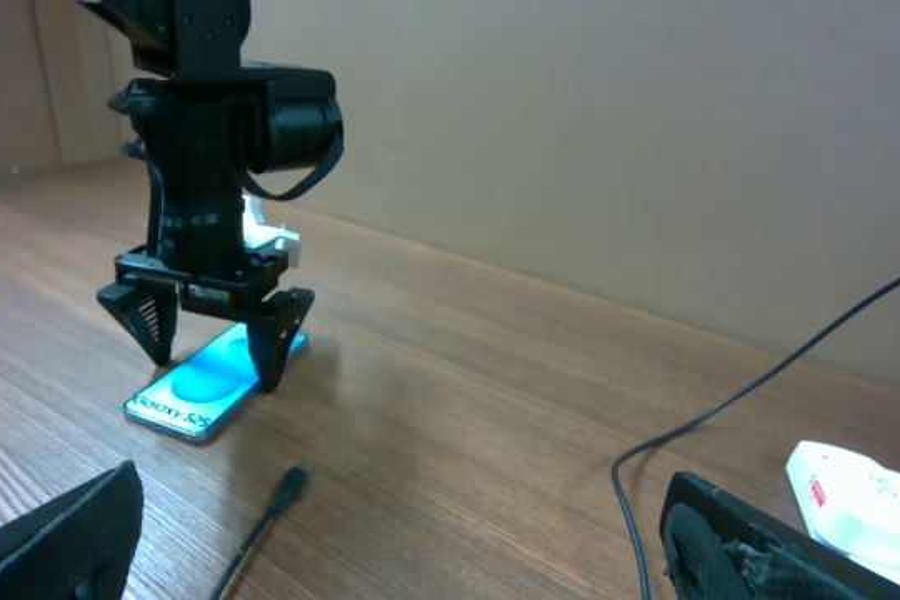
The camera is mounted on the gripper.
The distance from the fingertips to the phone @ (187, 402) is 32.2 cm.
